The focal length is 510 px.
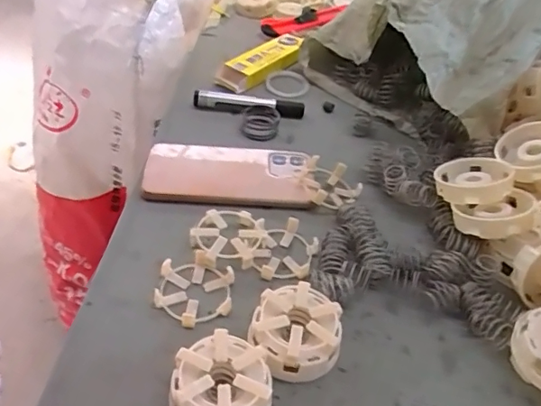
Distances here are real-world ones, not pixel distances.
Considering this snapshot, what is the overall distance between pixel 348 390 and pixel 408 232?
182 mm

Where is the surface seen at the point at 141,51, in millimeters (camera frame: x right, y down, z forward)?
(-157, -183, 618)

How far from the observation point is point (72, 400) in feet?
1.11

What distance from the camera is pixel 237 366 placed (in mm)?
335

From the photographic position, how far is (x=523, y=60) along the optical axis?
1.700 feet

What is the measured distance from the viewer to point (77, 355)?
0.36m

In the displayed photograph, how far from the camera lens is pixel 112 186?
0.79 metres

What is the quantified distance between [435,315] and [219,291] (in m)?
0.18

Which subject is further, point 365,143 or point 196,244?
point 365,143

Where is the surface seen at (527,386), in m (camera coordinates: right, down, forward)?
(0.190, 0.135, 0.376)

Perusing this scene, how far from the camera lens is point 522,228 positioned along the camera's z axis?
42.3cm

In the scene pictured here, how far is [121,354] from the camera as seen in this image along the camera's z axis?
14.27 inches

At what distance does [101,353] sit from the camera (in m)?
0.36

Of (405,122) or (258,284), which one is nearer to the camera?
(258,284)

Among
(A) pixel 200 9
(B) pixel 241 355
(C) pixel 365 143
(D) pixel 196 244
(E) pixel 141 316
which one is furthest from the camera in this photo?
(A) pixel 200 9

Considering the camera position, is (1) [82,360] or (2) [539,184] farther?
(2) [539,184]

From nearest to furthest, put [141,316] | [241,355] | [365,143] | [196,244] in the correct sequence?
[241,355], [141,316], [196,244], [365,143]

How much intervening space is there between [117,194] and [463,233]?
54.7cm

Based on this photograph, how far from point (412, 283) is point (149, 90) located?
430 mm

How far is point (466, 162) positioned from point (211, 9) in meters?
0.51

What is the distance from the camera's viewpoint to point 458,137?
549mm

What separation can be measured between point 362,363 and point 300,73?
0.41 m

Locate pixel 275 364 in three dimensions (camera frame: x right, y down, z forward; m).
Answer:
(0.003, 0.112, 0.353)
